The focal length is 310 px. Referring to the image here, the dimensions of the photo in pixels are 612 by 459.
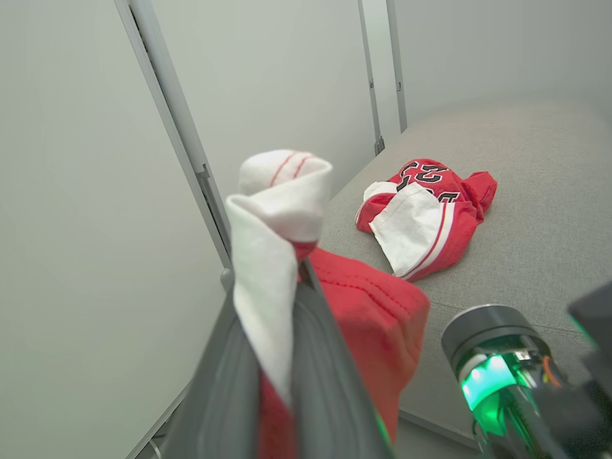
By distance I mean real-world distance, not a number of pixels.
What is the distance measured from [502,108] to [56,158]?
1.167 m

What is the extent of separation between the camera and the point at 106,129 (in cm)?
52.3

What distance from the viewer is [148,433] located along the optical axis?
0.629 metres

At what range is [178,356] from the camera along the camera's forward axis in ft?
2.250

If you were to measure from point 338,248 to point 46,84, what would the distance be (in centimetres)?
53.8

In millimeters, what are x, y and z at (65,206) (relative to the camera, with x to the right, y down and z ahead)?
(-393, -38, 476)

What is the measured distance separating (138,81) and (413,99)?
4.107 ft

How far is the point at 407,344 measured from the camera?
11.0 cm

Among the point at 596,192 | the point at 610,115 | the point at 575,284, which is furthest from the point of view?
the point at 610,115

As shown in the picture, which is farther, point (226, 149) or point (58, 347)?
point (226, 149)

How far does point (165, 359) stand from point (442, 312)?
56.4 cm

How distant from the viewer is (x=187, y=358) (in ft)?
2.321

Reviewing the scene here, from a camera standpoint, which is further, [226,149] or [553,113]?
[553,113]

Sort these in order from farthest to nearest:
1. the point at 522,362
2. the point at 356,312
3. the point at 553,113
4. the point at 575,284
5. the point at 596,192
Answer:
the point at 553,113 > the point at 596,192 > the point at 575,284 > the point at 522,362 > the point at 356,312

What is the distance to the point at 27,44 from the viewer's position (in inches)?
16.29

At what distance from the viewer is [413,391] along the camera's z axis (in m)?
0.476

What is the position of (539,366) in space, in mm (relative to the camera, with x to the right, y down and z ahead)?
(88, 52, 122)

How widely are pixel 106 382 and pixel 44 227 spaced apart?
30.5 centimetres

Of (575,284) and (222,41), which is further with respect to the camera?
(222,41)

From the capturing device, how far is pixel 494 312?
146mm

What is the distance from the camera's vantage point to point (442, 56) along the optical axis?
1281 millimetres

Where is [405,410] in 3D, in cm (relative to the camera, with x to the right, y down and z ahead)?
(15.8, 28.8, 51.4)

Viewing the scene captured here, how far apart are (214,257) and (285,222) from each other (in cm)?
72.2
